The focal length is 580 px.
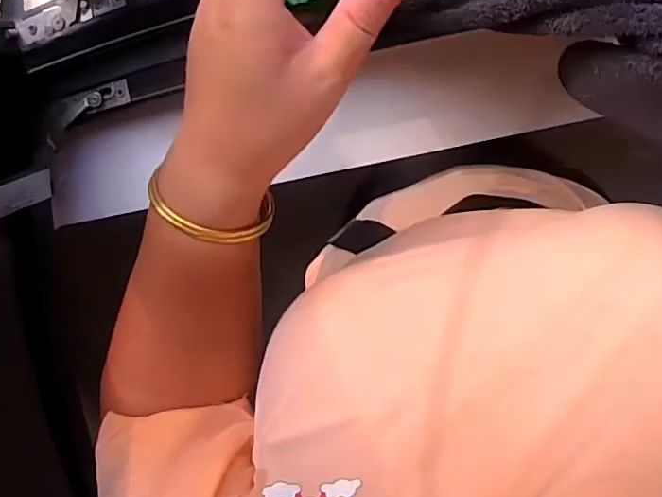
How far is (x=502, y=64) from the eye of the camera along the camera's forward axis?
489 mm

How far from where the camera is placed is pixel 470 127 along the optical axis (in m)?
0.46

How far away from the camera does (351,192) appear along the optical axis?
2.286ft

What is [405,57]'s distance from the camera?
517 mm

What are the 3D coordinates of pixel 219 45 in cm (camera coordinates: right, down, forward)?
(-4.8, -8.1, 22.6)

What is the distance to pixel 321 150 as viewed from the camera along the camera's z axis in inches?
18.81

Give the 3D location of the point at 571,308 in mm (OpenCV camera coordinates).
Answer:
(103, 29, 239)

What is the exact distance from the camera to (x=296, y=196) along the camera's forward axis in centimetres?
68.2

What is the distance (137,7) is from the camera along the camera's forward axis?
1.364 feet

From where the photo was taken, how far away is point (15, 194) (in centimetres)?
43.8

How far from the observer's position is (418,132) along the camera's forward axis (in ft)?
1.53
